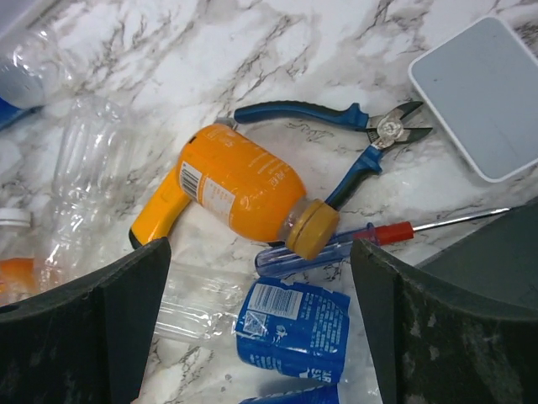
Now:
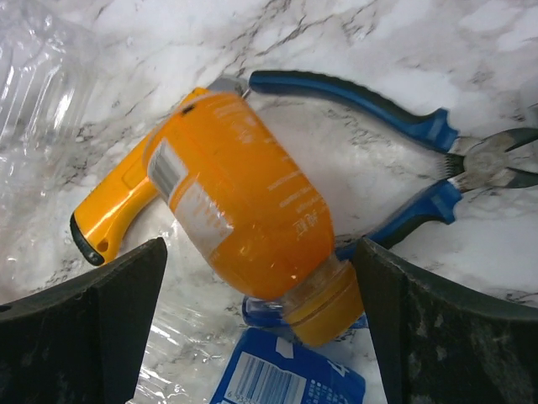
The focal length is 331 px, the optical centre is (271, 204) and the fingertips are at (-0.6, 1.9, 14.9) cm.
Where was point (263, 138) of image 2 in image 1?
[240, 140]
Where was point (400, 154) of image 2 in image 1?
[341, 140]
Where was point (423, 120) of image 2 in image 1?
[344, 112]
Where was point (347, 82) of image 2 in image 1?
[294, 101]
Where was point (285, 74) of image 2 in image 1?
[255, 106]
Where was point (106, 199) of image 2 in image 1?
[151, 214]
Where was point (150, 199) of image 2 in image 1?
[185, 204]
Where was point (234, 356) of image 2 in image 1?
[251, 288]
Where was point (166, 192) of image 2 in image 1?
[194, 191]
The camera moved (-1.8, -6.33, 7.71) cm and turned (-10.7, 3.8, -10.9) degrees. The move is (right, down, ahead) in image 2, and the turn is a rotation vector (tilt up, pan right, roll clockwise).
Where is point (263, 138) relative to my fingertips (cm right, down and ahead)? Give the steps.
Same point in image 1: (240, 140)
Lens distortion: small
Without the rotation = (240, 140) rotated by (10.7, -3.8, 10.9) degrees = (235, 65)
Parallax in y = 65 - 138 = -73 px
Pixels from centre = 65 - 204 = -139 px
Depth = (focal length * move down - pixels from centre * move ahead) / parallax = (331 * (-6.33) - (-139) * 7.71) / (-73) = (-2095.23 - (-1071.69)) / (-73) = -1023.54 / (-73) = 14.0 cm
Right of the camera = (x - centre x) * depth / focal length = (263 - 271) * 14.0 / 331 = -0.3 cm
Down from the camera = (y - centre y) * depth / focal length = (138 - 204) * 14.0 / 331 = -2.8 cm
Offset = (right, down, depth) - fingertips = (-0.3, -2.8, 14.0) - (-0.6, 1.9, 14.9) = (0.3, -4.7, -0.9) cm
Between the fingers? no
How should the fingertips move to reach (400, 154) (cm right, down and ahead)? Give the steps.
Same point in image 1: (341, 140)
Lens distortion: small
Without the rotation = (341, 140) rotated by (10.7, -3.8, 10.9) degrees = (339, 88)
Parallax in y = 88 - 154 = -66 px
Pixels from centre = 88 - 204 = -116 px
Depth = (focal length * move down - pixels from centre * move ahead) / parallax = (331 * (-6.33) - (-116) * 7.71) / (-66) = (-2095.23 - (-894.36)) / (-66) = -1200.87 / (-66) = 18.2 cm
Right of the camera = (x - centre x) * depth / focal length = (400 - 271) * 18.2 / 331 = 7.1 cm
Down from the camera = (y - centre y) * depth / focal length = (154 - 204) * 18.2 / 331 = -2.7 cm
Offset = (right, down, depth) - fingertips = (7.1, -2.7, 18.2) - (-0.6, 1.9, 14.9) = (7.7, -4.6, 3.3) cm
Between the fingers? no
